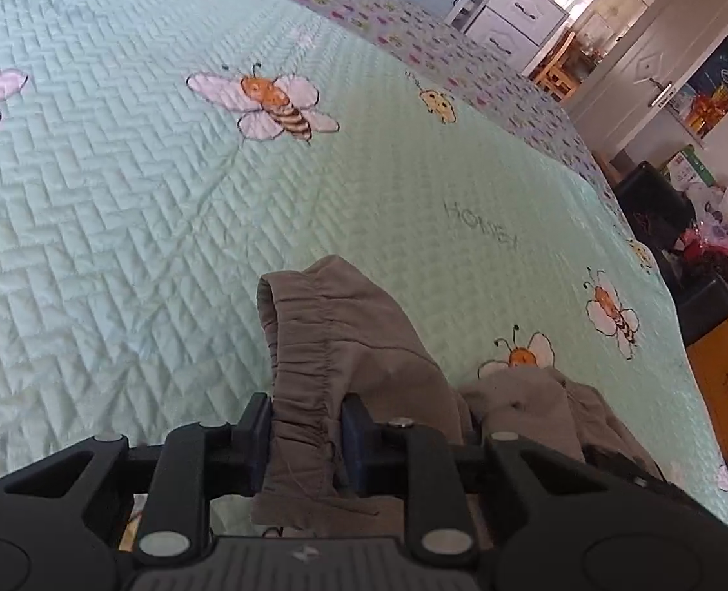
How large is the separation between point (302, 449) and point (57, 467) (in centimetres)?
8.2

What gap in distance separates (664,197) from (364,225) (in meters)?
1.788

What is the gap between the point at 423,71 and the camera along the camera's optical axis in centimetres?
87.7

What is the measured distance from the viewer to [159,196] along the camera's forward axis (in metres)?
0.323

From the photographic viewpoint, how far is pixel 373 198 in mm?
478

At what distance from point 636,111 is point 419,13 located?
179.4 cm

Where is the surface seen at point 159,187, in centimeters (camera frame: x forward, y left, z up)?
(32.8, 15.1, 8.1)

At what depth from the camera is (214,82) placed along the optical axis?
45.1 cm

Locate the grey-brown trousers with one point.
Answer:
(344,354)

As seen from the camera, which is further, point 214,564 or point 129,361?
point 129,361

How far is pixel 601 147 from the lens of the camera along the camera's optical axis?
2532 mm

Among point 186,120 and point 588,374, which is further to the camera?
point 588,374

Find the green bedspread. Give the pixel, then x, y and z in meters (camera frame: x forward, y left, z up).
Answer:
(54, 238), at (0.254, 0.193, 0.036)

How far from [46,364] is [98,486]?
184mm

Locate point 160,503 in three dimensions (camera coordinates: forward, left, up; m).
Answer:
(0.069, 0.033, -0.035)

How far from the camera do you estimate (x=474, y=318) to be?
1.480 feet

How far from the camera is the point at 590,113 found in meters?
2.769

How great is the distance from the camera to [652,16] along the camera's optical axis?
240.5cm
